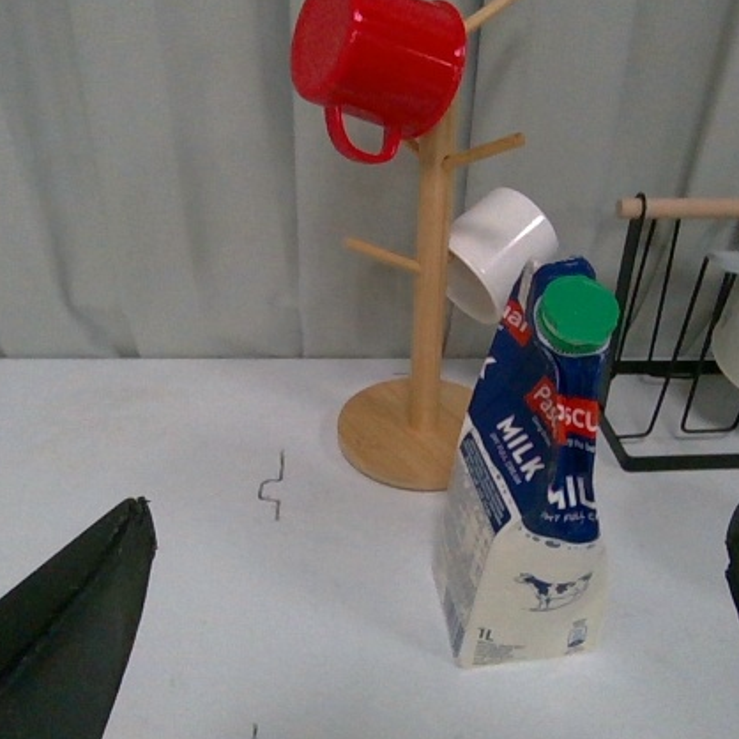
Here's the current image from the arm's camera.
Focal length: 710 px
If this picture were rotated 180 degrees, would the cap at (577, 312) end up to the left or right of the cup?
left
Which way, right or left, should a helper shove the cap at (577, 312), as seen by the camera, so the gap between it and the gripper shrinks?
left
